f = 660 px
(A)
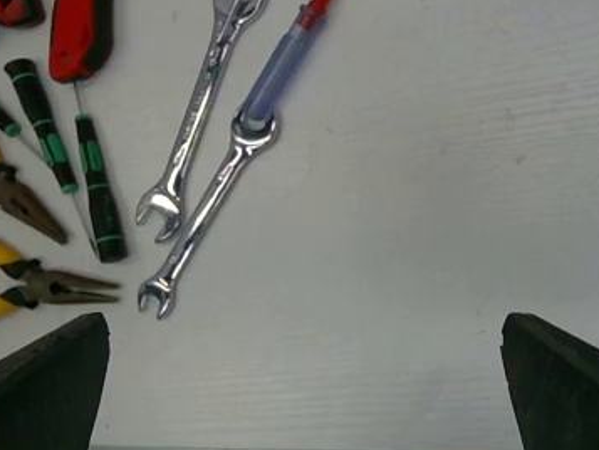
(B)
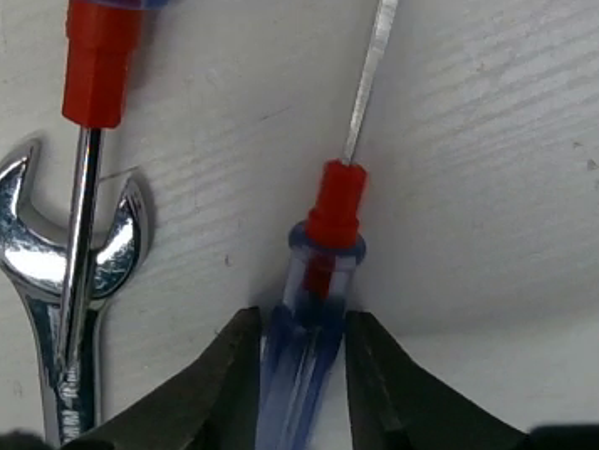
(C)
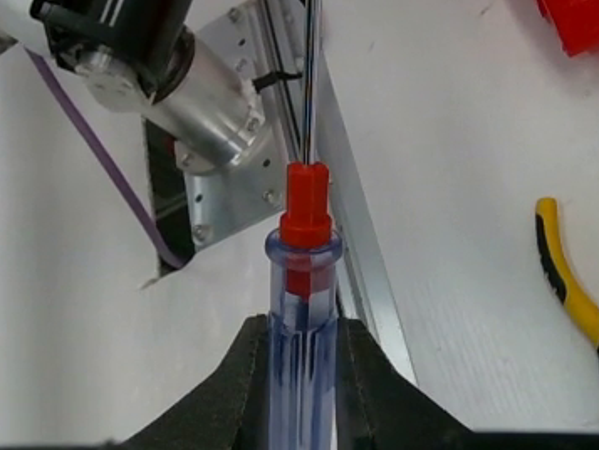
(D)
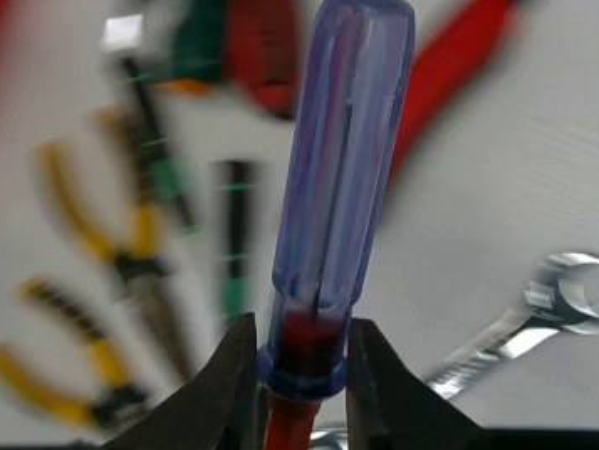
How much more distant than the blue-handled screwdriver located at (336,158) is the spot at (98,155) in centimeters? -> roughly 25.4 cm
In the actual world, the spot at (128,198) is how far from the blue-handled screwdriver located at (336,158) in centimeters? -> roughly 26.6 cm
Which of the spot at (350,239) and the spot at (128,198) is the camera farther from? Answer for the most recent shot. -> the spot at (128,198)
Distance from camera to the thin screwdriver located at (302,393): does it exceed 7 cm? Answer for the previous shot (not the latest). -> yes
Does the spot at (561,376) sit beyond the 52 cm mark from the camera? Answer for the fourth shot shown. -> no
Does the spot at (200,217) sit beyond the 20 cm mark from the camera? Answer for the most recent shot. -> yes
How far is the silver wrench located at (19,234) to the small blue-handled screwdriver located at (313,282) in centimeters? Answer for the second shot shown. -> roughly 6.4 cm
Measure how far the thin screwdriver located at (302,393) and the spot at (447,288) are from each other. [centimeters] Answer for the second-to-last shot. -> roughly 25.0 cm
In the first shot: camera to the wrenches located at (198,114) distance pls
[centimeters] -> roughly 39.6 cm
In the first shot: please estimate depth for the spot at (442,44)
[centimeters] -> roughly 34.2 cm
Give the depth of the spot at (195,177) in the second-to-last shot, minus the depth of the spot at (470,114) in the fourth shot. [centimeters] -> 18.6 cm
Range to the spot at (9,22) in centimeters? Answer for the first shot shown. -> roughly 44.6 cm
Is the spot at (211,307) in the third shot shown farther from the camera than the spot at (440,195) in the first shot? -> yes
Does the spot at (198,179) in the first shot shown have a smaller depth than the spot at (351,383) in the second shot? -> no
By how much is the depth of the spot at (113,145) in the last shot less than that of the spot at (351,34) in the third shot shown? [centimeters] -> 10.9 cm
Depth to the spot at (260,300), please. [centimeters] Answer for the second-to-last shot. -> roughly 42.8 cm
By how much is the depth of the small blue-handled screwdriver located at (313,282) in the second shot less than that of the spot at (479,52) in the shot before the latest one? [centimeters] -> 28.0 cm
